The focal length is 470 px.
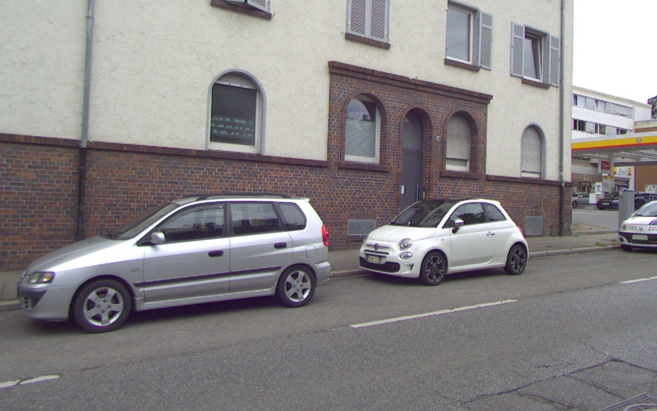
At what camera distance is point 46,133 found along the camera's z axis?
8.40m

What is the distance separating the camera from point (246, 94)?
11.9 metres

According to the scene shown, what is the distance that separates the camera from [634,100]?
197 ft

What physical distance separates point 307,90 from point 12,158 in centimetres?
629

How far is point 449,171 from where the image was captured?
1388cm

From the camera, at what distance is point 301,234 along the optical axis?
263 inches

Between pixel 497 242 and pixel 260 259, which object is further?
pixel 497 242

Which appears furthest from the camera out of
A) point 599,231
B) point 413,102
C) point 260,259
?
point 599,231

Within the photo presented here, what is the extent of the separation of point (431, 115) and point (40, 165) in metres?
9.83

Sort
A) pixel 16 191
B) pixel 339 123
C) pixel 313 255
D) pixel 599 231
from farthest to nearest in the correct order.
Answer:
pixel 599 231, pixel 339 123, pixel 16 191, pixel 313 255

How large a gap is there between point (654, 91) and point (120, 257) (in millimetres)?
81390

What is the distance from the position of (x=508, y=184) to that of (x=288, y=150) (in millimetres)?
8013

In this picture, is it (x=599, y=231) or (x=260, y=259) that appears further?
(x=599, y=231)

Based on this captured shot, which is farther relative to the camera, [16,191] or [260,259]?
[16,191]

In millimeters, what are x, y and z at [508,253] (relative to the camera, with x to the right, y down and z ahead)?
(3542, 911, 9549)

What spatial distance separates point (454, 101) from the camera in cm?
1403

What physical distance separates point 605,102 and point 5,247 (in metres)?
63.2

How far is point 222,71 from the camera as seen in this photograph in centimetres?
1037

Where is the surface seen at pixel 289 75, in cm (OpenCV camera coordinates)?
(-93, -299, 1114)

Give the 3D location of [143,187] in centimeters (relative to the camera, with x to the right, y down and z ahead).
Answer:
(-372, -34, 943)

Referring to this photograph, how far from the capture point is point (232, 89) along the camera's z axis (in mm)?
12742

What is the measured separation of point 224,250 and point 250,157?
190 inches

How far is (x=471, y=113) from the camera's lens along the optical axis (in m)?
14.4
